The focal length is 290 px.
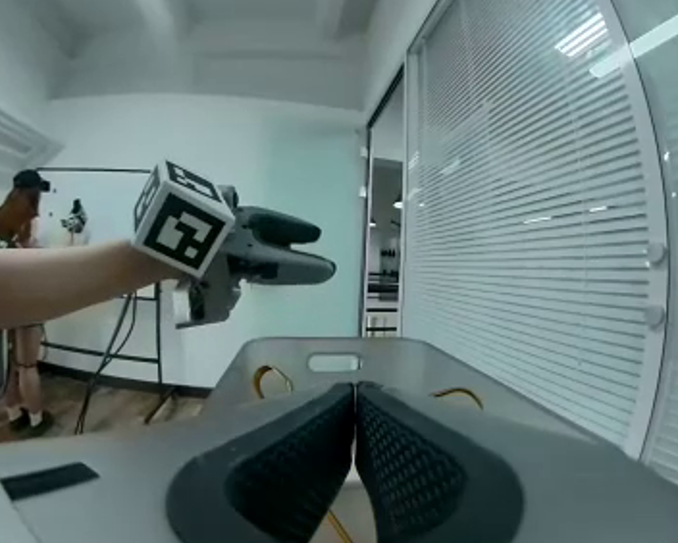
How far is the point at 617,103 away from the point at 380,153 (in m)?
2.17

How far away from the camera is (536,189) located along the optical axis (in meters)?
0.61

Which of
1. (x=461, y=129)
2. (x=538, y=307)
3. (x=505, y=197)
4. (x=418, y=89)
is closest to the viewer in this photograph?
(x=538, y=307)

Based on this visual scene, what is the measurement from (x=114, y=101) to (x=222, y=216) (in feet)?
10.29

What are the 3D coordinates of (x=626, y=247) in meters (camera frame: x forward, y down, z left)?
(0.381, -0.027, -0.508)

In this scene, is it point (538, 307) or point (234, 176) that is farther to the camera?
point (234, 176)

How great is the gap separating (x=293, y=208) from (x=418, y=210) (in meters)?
1.26

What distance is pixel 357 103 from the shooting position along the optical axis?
2397mm

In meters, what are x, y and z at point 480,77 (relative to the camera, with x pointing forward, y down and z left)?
(0.808, -0.664, -0.489)

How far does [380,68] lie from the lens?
1.90 m

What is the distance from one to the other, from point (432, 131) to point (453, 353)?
95.2cm

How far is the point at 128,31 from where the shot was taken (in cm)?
209.5

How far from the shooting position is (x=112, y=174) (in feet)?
6.03

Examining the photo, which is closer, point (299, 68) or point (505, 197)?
point (505, 197)

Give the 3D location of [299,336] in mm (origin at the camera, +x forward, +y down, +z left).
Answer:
(2322, 515, 314)

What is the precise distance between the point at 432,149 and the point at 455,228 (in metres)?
0.43

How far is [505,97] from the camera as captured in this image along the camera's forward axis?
2.279ft

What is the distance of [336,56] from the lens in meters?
2.38

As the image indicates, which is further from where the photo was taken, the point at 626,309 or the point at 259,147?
the point at 259,147

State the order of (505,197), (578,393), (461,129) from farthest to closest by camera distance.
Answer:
(461,129) > (505,197) > (578,393)

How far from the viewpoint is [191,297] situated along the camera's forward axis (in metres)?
0.25

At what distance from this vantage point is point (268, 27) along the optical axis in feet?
7.54

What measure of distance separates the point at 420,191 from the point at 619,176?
3.083ft
